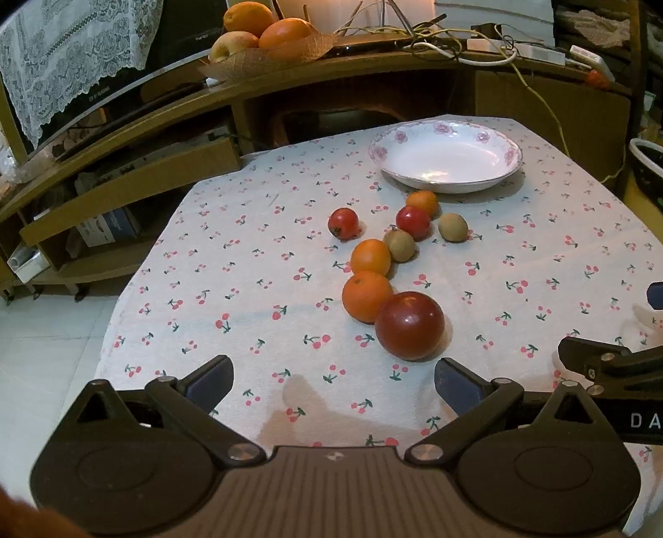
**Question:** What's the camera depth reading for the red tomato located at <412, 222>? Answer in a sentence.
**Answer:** The red tomato located at <412, 222> is at a depth of 25.6 centimetres.

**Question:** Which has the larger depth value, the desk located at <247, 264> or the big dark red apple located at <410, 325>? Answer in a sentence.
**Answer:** Looking at the desk located at <247, 264> and the big dark red apple located at <410, 325>, the one further back is the desk.

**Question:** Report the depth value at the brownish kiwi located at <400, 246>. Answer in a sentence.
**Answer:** The brownish kiwi located at <400, 246> lies at roughly 24.4 centimetres from the camera.

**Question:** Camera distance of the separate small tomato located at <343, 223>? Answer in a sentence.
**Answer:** The separate small tomato located at <343, 223> appears at a camera distance of 27.6 centimetres.

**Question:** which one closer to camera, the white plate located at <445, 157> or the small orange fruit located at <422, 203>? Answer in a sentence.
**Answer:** The nearer to the camera, of the white plate located at <445, 157> and the small orange fruit located at <422, 203>, is the small orange fruit.

